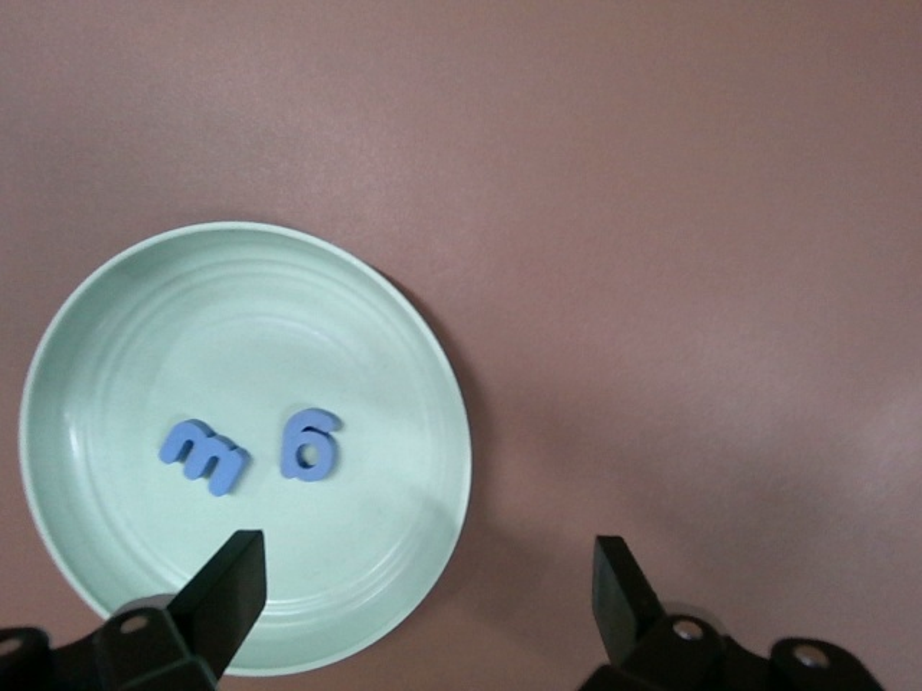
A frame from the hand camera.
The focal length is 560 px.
In the wrist cam, what up/down offset separates the end effector's pointing axis from the green plate at (360,317), in centimetres? Round it. Answer in JSON. Count up as positive.

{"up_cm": 7}

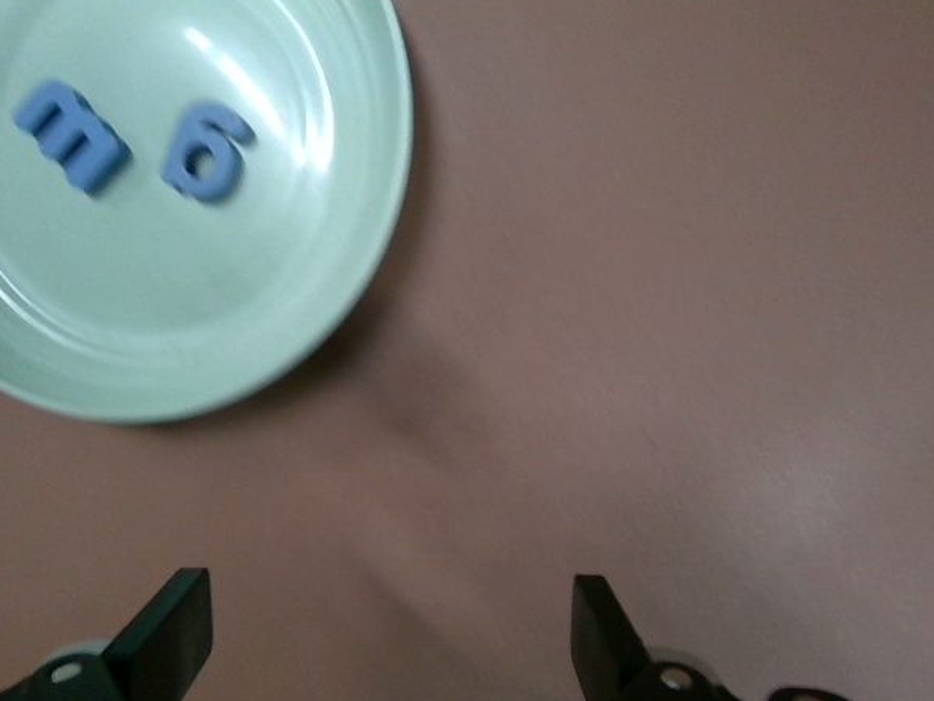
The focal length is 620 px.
In the wrist cam, what up/down offset separates the end effector's pointing axis from the green plate at (157,349), in centimetres? Round it. Answer in JSON. Use signs: + is up.

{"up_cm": 6}

